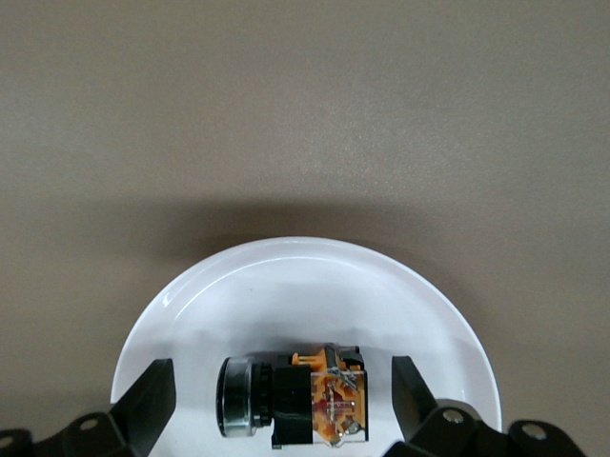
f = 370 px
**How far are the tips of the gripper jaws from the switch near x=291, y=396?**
approximately 1.5 cm

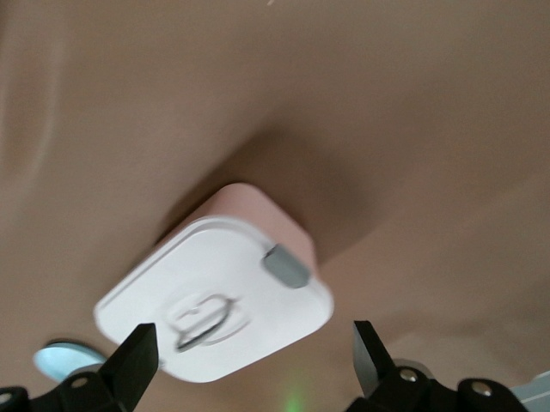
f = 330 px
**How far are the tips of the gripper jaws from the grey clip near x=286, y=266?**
approximately 23.5 cm

